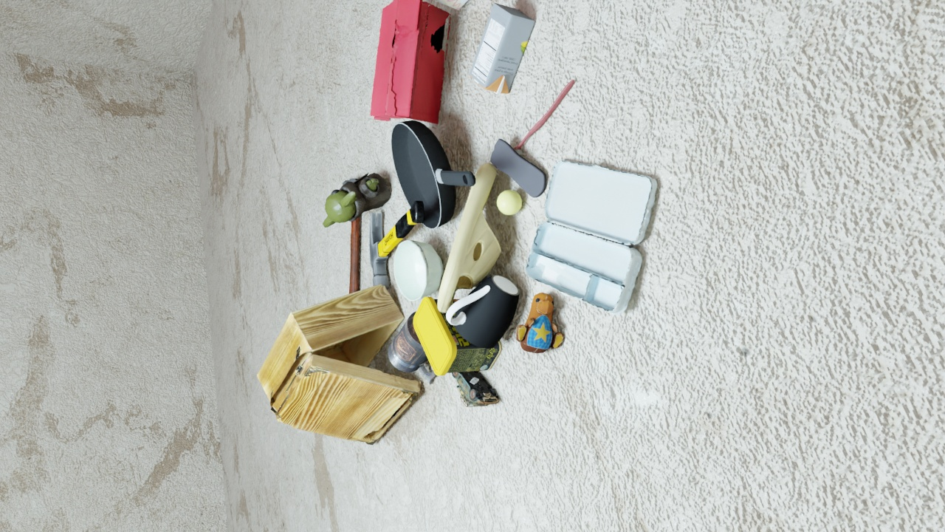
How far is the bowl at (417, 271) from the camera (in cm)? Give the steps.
Opposite edges: (415, 240), (415, 302)
Real size across the view ≈ 11.7 cm
Size in the image = 302 - 240 = 62 px
Focal length ≈ 680 px
Depth = focal length * real size / size in the image = 680 * 11.7 / 62 = 128.3 cm
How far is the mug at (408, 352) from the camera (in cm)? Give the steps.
Opposite edges: (408, 316), (430, 383)
Real size across the view ≈ 13.4 cm
Size in the image = sqrt((430 - 408)^2 + (383 - 316)^2) = 71 px
Depth = focal length * real size / size in the image = 680 * 13.4 / 71 = 128.3 cm
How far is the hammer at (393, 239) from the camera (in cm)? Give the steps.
Opposite edges: (382, 210), (382, 285)
Real size across the view ≈ 15.2 cm
Size in the image = 285 - 210 = 75 px
Depth = focal length * real size / size in the image = 680 * 15.2 / 75 = 137.8 cm
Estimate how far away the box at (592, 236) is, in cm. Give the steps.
Opposite edges: (611, 169), (575, 297)
Real size across the view ≈ 18.4 cm
Size in the image = sqrt((611 - 575)^2 + (297 - 169)^2) = 133 px
Depth = focal length * real size / size in the image = 680 * 18.4 / 133 = 94.1 cm
